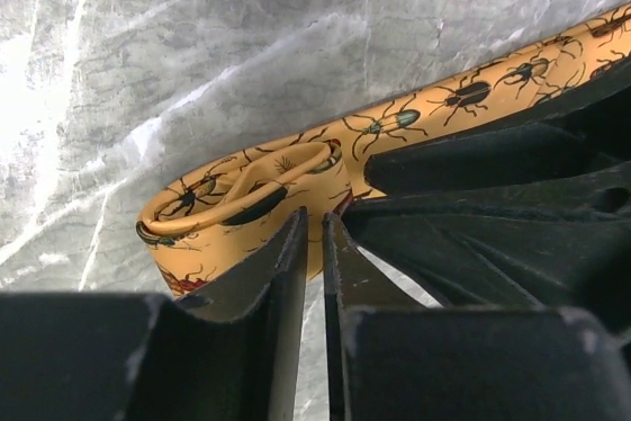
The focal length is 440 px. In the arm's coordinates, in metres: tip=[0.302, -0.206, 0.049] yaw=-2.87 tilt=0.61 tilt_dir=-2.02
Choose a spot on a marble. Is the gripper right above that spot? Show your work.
Marble: at (158, 34)
Going straight down, the gripper lands at: (314, 220)
Gap right in the picture ~ -0.040 m
Gap up in the picture ~ 0.059 m
Picture right, in the arm's axes = (cos(yaw), sin(yaw)) = (cos(-2.87), sin(-2.87)) = (-0.963, -0.268)
Picture up, in the arm's axes = (-sin(yaw), cos(yaw)) = (0.268, -0.963)
Move = gap right * picture right + gap up * picture up = -0.040 * (-0.963, -0.268) + 0.059 * (0.268, -0.963) = (0.054, -0.046) m
New position = tip + move = (0.302, -0.206) + (0.054, -0.046) = (0.356, -0.252) m
Distance to move = sqrt(0.054**2 + (-0.046)**2) = 0.071 m
Lined up (within 0.02 m)? 0.071 >= 0.02, so no
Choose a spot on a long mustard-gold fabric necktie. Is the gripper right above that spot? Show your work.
Long mustard-gold fabric necktie: at (219, 212)
Going straight down, the gripper lands at: (314, 220)
Gap right in the picture ~ -0.031 m
Gap up in the picture ~ 0.010 m
Picture right, in the arm's axes = (cos(yaw), sin(yaw)) = (cos(-2.87), sin(-2.87)) = (-0.963, -0.268)
Picture up, in the arm's axes = (-sin(yaw), cos(yaw)) = (0.268, -0.963)
Move = gap right * picture right + gap up * picture up = -0.031 * (-0.963, -0.268) + 0.010 * (0.268, -0.963) = (0.033, -0.001) m
New position = tip + move = (0.302, -0.206) + (0.033, -0.001) = (0.335, -0.207) m
Distance to move = sqrt(0.033**2 + (-0.001)**2) = 0.033 m
Lined up (within 0.02 m)? 0.033 >= 0.02, so no
